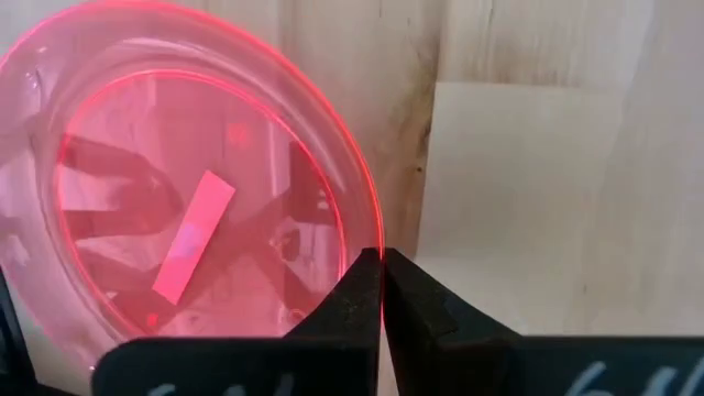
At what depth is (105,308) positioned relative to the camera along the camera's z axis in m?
0.153

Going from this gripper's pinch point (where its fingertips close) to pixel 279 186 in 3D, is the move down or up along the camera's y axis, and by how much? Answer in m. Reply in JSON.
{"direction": "up", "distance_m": 0.023}

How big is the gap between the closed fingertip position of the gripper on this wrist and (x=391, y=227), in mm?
11

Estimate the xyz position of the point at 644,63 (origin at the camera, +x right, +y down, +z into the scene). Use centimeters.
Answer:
(6.6, -3.1, 7.9)

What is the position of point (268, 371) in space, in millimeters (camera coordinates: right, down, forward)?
(-8, 17, 35)

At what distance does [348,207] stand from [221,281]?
5.8 cm

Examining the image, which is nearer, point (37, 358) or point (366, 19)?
point (366, 19)

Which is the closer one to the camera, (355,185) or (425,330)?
(425,330)

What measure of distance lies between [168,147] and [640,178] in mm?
136

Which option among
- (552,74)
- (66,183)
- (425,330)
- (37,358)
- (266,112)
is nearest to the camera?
(425,330)

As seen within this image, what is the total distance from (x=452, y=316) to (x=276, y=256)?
7.1 centimetres

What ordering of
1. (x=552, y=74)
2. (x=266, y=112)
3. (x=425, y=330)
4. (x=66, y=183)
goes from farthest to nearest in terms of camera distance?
1. (x=66, y=183)
2. (x=266, y=112)
3. (x=552, y=74)
4. (x=425, y=330)

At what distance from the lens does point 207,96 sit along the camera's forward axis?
10.9 cm

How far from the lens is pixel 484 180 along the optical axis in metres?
0.096

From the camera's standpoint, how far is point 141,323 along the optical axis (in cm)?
14.9

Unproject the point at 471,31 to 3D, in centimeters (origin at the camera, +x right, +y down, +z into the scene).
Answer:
(2.9, -4.1, 8.6)

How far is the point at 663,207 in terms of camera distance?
0.087 m

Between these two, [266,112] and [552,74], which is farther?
[266,112]

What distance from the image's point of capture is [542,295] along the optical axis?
0.102 m

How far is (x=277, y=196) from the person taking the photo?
11.4cm

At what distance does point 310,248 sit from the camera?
11.8cm

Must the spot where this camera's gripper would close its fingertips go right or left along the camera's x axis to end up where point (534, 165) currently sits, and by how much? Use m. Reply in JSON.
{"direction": "right", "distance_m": 0.037}

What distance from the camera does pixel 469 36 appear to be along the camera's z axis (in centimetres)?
8.6

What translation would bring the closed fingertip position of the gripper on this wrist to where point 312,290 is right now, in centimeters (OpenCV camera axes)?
(-2.3, 1.2, 1.2)

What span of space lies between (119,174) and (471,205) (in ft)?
0.395

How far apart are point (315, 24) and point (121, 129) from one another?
77mm

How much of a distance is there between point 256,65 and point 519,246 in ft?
0.296
